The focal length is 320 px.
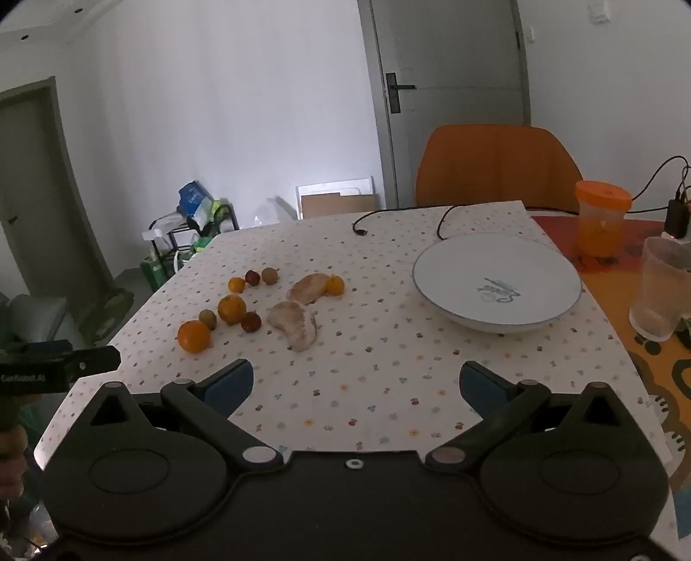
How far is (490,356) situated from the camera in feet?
0.992

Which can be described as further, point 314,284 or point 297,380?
point 314,284

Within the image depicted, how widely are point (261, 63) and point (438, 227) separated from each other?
1.700 meters

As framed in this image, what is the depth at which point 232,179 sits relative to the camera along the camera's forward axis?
194.2 centimetres

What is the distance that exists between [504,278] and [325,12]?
1.822m

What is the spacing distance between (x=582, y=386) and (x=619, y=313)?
0.153m

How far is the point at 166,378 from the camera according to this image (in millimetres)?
335

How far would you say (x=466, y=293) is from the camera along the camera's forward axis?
388 millimetres

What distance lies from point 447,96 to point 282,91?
943 mm

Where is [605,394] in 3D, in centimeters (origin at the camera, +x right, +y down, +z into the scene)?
(6.9, 3.0, 6.6)

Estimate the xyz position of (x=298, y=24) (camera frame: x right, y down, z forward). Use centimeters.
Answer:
(-32.7, -149.6, 137.6)

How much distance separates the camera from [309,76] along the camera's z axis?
5.092 ft

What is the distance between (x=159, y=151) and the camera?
6.094 ft

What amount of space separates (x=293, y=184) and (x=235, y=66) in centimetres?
87.6

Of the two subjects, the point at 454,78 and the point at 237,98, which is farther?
the point at 237,98

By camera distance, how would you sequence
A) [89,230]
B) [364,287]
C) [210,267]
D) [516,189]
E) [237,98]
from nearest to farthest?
[364,287], [210,267], [516,189], [237,98], [89,230]

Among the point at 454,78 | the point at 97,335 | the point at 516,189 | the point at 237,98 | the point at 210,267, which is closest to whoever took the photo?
the point at 210,267

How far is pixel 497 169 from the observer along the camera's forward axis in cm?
79.2

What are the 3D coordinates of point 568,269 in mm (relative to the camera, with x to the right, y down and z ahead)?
(267, -20, 344)

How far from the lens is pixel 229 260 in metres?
0.598

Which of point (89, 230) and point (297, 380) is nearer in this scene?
point (297, 380)

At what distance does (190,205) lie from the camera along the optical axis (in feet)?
5.962

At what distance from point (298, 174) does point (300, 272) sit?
5.075 ft
